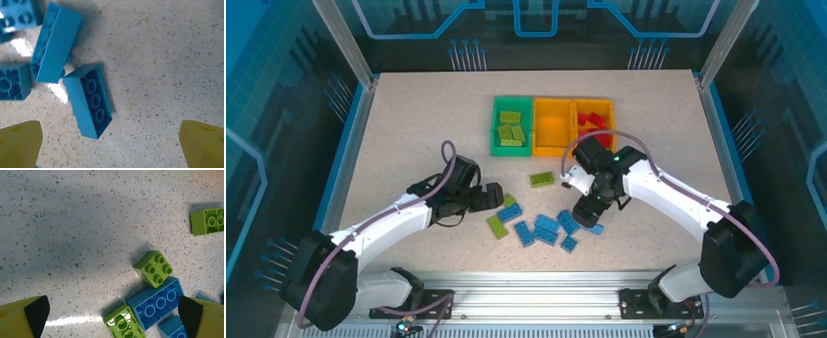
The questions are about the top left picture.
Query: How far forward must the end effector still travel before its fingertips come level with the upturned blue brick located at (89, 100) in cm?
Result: Approximately 5.6 cm.
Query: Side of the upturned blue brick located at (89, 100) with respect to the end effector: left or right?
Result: Left.
